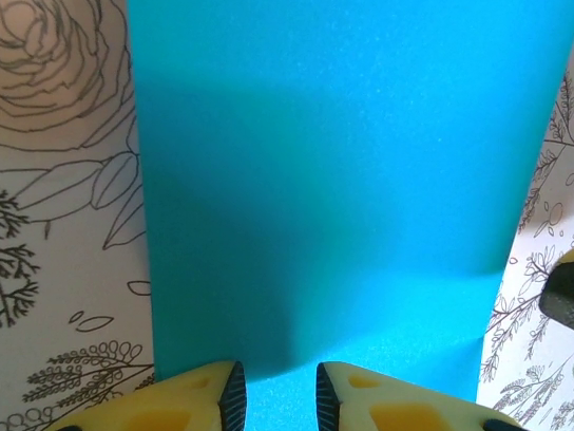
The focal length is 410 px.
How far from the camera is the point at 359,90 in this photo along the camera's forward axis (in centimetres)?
9.1

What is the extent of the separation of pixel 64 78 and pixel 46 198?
0.019 metres

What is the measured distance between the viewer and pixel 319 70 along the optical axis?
8.5cm

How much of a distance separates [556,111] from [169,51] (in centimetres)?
13.1

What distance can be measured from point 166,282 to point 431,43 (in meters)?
0.081

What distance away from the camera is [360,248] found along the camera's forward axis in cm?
10.1

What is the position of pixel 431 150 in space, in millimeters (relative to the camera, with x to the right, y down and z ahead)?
(37, -17, 107)

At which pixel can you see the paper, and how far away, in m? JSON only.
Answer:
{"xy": [355, 133], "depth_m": 0.093}

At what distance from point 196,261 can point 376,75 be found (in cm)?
5.6

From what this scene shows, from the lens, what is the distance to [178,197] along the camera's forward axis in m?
0.076

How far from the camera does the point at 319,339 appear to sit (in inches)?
3.99

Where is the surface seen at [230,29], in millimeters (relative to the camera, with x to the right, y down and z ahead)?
(-10, -33, 74)

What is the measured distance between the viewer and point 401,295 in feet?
0.373

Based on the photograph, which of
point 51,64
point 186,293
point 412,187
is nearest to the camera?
point 51,64

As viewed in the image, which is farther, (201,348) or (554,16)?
(554,16)

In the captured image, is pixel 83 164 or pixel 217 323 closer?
pixel 83 164

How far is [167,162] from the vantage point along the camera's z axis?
0.074 m

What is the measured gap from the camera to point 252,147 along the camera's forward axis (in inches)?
3.20
